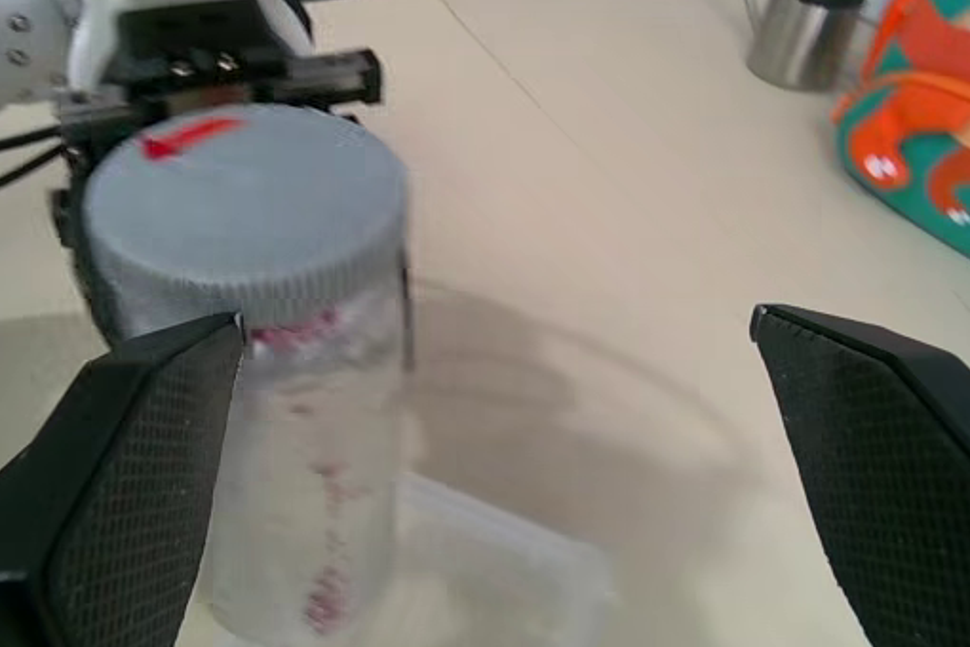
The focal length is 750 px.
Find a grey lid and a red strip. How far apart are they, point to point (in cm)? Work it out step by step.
Grey lid: pixel (272, 215), depth ≈ 11.4 cm
Red strip: pixel (187, 136), depth ≈ 12.7 cm
Gap in the image plane ≈ 2.3 cm
Depth gap = 12.7 - 11.4 = 1.3 cm
Straight-line distance = √(gap in the image plane² + depth gap²) = √(2.3² + 1.3²) = 2.6 cm
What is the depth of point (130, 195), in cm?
11.5
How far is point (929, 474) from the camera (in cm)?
6.8
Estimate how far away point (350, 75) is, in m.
0.182
